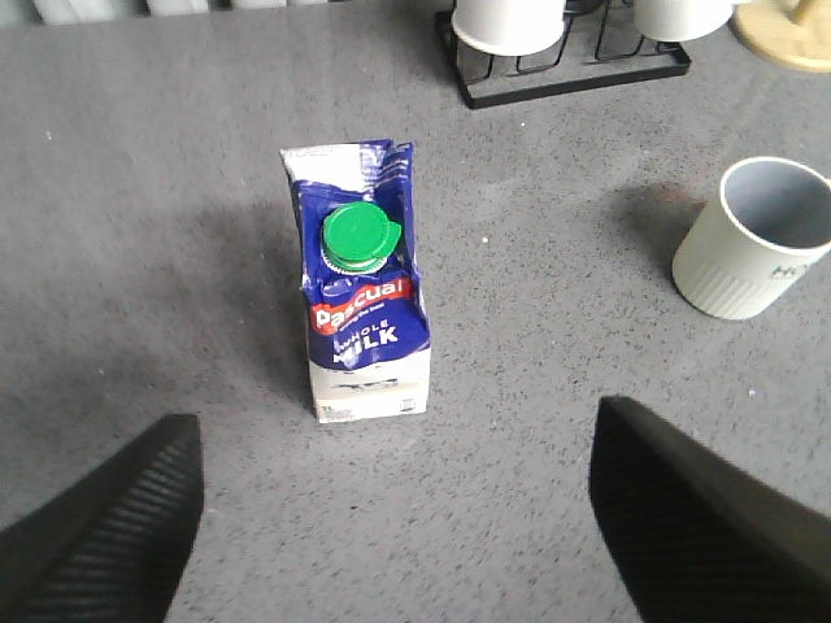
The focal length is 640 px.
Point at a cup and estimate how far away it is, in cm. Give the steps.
Position in the image: (714, 269)
Opposite edges: (713, 314), (804, 166)
Span in pixels = sqrt((804 - 713)^2 + (314 - 166)^2) = 174 px
Actual span: about 12.1 cm
Distance = focal length * actual span / span in pixels = 640 * 12.1 / 174 = 44.5 cm
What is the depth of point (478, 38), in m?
0.538
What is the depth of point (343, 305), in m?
0.301
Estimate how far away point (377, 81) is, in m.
0.627
